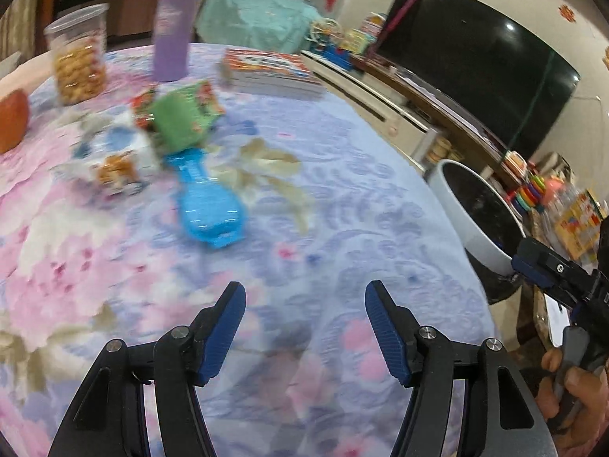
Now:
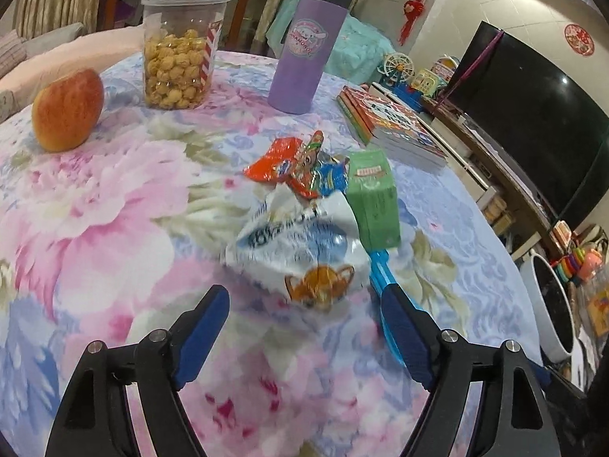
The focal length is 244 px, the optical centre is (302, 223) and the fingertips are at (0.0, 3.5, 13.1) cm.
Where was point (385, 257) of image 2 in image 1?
[197, 156]
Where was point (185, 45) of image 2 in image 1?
[79, 54]
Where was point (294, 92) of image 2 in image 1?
[169, 64]
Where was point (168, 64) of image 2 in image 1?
[69, 70]
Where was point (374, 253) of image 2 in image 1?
[186, 153]
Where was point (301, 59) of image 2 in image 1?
[167, 37]
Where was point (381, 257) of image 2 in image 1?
[193, 156]
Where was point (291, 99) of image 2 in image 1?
[167, 71]
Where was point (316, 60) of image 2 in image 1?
[177, 34]
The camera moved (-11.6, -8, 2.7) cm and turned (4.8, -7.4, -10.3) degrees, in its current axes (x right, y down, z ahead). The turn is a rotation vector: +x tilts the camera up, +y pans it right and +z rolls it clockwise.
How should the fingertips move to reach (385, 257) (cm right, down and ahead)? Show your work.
In image 1: (197, 156)
Lens distortion: too large to triangulate
Estimated depth ~ 17.8 cm
Right of the camera ~ 6.3 cm
Down from the camera ~ 2.6 cm
Offset = (right, down, depth) - fingertips = (6.3, 2.6, 17.8) - (0.0, 3.5, 13.1) = (6.3, -0.9, 4.7) cm
Between the fingers? no
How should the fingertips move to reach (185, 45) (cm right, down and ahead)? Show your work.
In image 1: (79, 54)
Lens distortion: too large to triangulate
Estimated depth ~ 18.7 cm
Right of the camera ~ -12.5 cm
Down from the camera ~ -19.0 cm
Offset = (right, down, depth) - fingertips = (-12.5, -19.0, 18.7) - (0.0, 3.5, 13.1) = (-12.5, -22.5, 5.6) cm
Between the fingers? no
